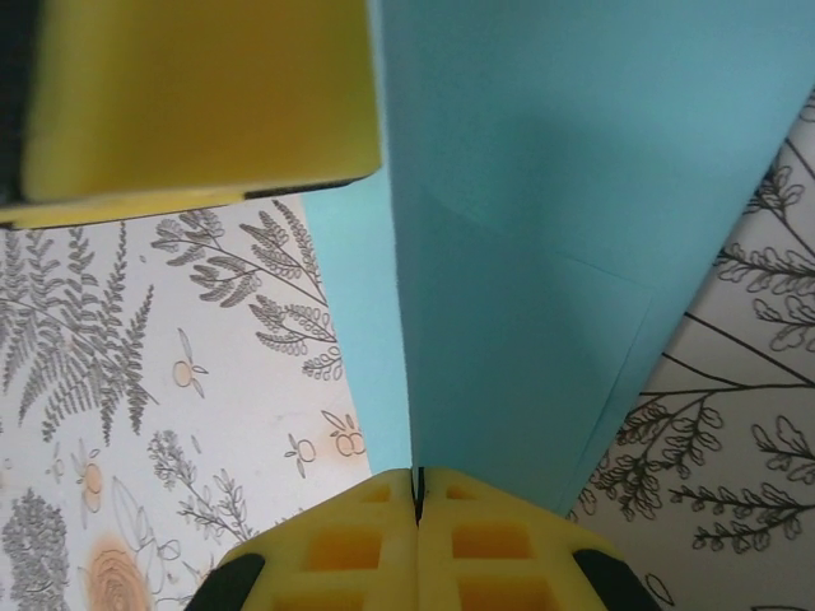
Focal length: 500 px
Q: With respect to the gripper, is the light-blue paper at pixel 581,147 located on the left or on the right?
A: Right.
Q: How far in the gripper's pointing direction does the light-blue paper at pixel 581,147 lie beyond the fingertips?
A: 21 millimetres.
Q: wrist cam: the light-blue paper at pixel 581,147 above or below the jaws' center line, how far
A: Up 60 millimetres.
